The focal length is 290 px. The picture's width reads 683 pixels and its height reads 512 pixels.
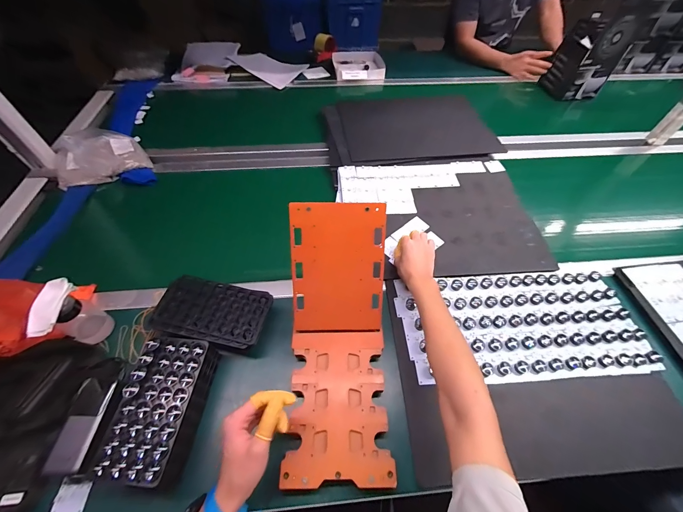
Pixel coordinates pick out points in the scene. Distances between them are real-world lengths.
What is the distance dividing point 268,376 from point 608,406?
0.61m

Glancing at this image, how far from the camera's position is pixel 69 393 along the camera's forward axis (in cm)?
45.7

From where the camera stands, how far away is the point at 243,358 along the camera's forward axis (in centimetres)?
54.9

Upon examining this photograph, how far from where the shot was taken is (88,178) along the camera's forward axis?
30.57 inches

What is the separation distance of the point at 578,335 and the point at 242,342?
63.7 centimetres

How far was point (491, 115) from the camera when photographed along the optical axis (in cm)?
136.2

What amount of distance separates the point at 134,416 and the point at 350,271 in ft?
1.27

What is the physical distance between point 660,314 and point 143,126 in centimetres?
152.0

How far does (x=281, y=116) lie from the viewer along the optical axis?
122.0cm

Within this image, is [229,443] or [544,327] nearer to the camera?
[229,443]

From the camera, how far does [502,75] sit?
4.164 ft

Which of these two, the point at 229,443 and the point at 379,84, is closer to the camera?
the point at 229,443

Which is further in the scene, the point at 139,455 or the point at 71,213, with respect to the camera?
the point at 71,213

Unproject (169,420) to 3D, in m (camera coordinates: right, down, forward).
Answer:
(-0.250, 0.239, 0.420)

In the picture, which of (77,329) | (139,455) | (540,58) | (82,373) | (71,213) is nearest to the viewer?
(139,455)

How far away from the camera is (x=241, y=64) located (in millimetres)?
1124

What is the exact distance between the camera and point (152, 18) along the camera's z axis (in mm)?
1499

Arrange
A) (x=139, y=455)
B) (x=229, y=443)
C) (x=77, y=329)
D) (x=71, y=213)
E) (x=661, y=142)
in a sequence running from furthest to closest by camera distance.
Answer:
(x=661, y=142), (x=71, y=213), (x=77, y=329), (x=139, y=455), (x=229, y=443)

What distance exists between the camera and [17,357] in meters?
0.48

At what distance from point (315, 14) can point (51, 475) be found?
2.45 meters

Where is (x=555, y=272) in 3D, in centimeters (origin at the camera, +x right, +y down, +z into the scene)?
(48.4, 3.7, 65.4)

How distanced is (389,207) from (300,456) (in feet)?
1.86

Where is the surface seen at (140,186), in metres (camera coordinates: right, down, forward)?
(-0.579, -0.200, 0.833)
